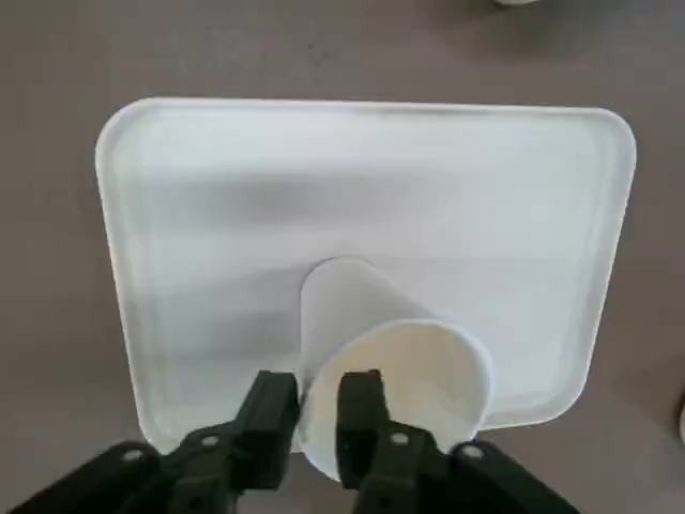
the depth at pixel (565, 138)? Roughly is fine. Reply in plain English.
About 0.25 m.
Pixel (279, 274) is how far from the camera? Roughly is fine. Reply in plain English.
Depth: 0.24 m.
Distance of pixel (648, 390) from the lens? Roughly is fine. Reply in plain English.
I'd say 0.33 m.
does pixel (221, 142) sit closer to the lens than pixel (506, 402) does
yes
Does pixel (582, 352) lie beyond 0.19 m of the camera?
yes
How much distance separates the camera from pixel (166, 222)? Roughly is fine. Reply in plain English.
0.22 m, roughly.
